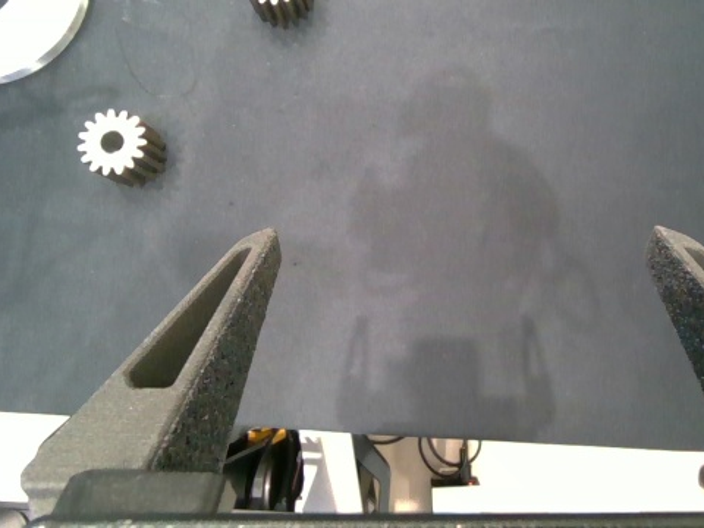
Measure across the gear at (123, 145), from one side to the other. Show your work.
Actual size ≈ 4.2 cm
Edges: (109, 178), (136, 117)
Size in pixels = √((136 - 109)² + (178 - 117)²) = 67 px
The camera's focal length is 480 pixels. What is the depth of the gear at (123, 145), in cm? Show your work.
Depth = focal length · actual size / size in pixels = 480 · 4.2 / 67 = 30.1 cm
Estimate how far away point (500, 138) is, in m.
0.315
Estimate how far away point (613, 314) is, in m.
0.302
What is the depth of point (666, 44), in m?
0.323
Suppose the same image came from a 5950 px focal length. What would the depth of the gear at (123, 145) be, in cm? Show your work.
Depth = focal length · actual size / size in pixels = 5950 · 4.2 / 67 = 373.0 cm
